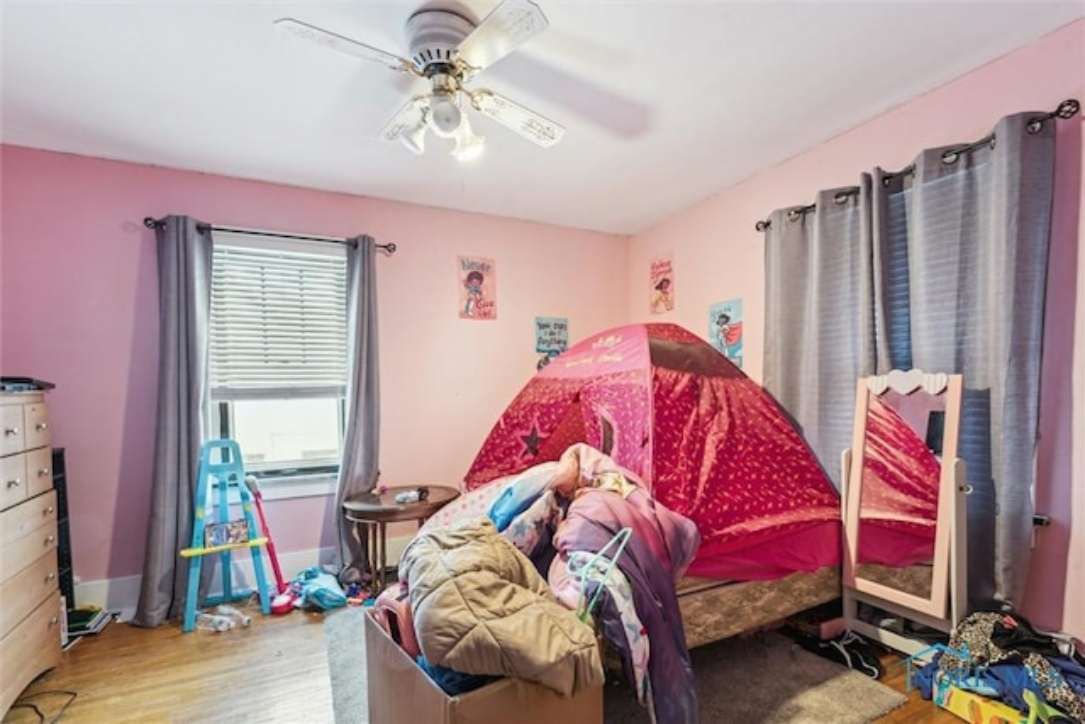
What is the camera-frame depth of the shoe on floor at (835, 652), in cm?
205.9
